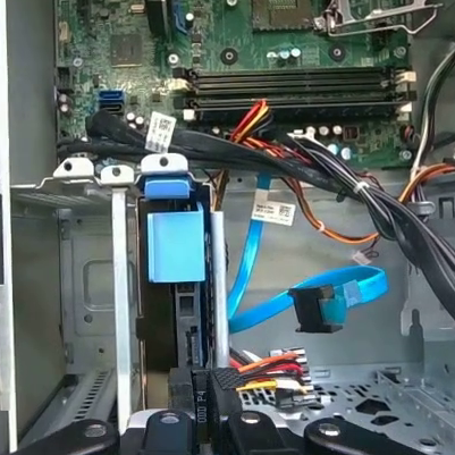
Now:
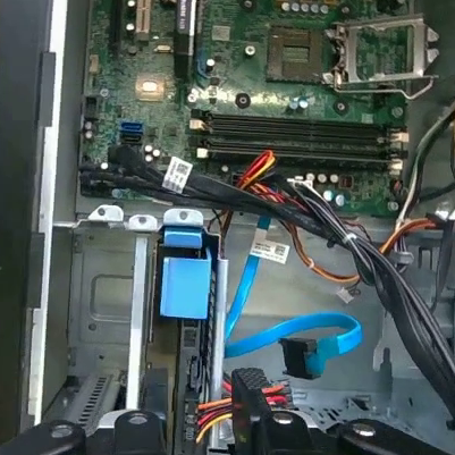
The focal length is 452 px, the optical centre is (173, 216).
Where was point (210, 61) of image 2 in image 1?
[189, 16]
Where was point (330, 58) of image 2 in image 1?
[321, 1]
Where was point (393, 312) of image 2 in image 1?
[419, 262]
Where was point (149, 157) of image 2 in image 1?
[132, 125]
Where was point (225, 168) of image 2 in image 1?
[216, 130]
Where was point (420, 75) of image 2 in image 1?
[422, 5]
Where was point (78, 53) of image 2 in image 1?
[46, 23]
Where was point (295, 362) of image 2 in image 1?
[310, 315]
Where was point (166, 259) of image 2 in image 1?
[149, 215]
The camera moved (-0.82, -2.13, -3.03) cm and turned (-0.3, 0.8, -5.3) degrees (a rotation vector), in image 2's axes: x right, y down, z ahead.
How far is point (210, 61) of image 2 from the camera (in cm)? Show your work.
In image 1: (189, 16)
Lens distortion: small
Without the rotation = (189, 16) rotated by (0.3, -0.8, 5.3) degrees = (201, 15)
Shift in y = 15 − 61 = -46 px
Pixels from centre = 15 − 216 = -201 px
Depth = (focal length × move down − pixels from centre × move ahead) ÷ shift = (452 × (-2.13) − (-201) × (-3.03)) ÷ (-46) = (-962.76 − 609.03) ÷ (-46) = -1571.79 ÷ (-46) = 34.2 cm
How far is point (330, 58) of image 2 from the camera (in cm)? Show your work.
In image 1: (321, 1)
Lens distortion: small
Without the rotation = (321, 1) rotated by (0.3, -0.8, 5.3) degrees = (334, 13)
Shift in y = 13 − 58 = -45 px
Pixels from centre = 13 − 216 = -203 px
Depth = (focal length × move down − pixels from centre × move ahead) ÷ shift = (452 × (-2.13) − (-203) × (-3.03)) ÷ (-45) = (-962.76 − 615.09) ÷ (-45) = -1577.85 ÷ (-45) = 35.1 cm
